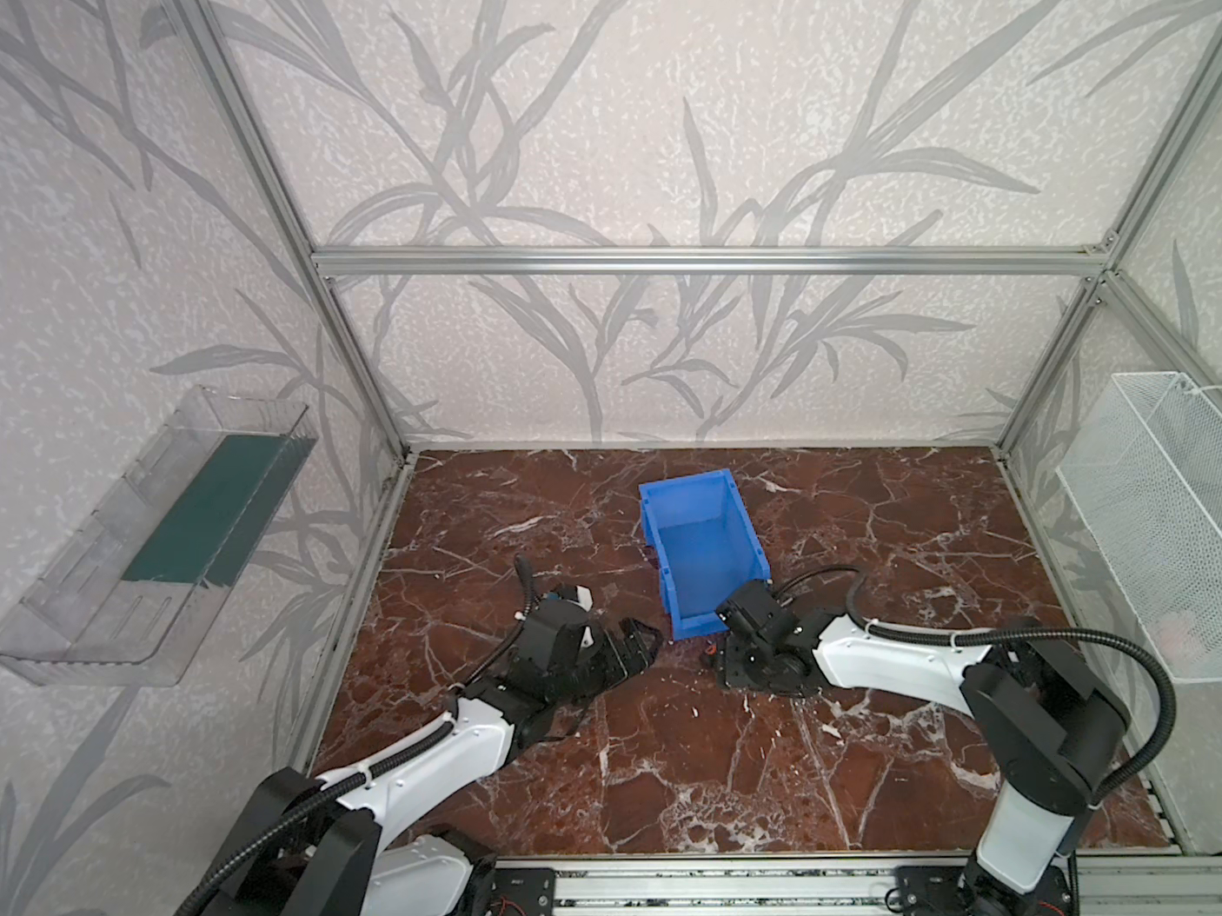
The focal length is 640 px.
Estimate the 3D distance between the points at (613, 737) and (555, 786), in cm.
9.6
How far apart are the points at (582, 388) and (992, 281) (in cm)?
71.0
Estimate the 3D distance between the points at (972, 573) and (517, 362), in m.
0.854
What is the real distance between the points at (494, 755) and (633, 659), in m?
0.226
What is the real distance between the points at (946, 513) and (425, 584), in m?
0.907
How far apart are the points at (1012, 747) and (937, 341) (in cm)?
80.5
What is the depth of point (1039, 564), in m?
1.080
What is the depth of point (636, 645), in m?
0.778
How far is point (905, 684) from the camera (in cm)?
58.1
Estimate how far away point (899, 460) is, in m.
1.223
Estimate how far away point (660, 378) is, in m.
1.163
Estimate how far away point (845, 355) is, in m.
1.133
